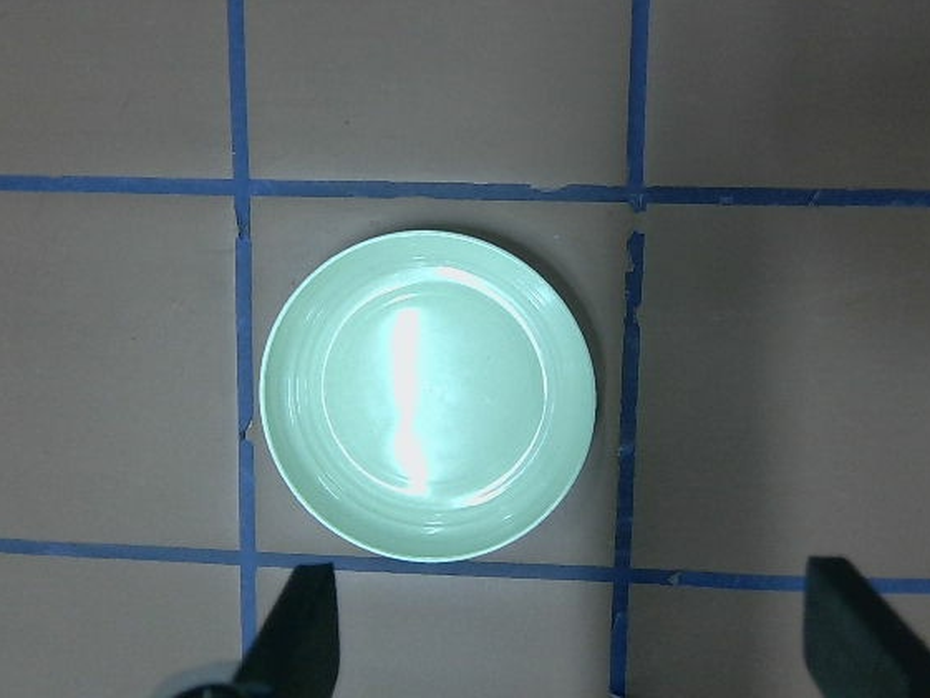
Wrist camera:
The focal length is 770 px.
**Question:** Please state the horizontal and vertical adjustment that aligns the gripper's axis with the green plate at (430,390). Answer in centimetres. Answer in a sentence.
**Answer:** To center the green plate at (430,390) on the tool axis, the gripper moves 6.2 centimetres left and 3.3 centimetres down.

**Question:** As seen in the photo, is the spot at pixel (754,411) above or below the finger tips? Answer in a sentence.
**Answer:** The spot at pixel (754,411) appears above the finger tips in the photo.

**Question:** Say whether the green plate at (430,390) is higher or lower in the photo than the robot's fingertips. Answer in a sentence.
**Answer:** The green plate at (430,390) is higher in the photo.

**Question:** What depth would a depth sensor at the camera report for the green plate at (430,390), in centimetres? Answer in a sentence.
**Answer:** I'd say 48.1 centimetres.

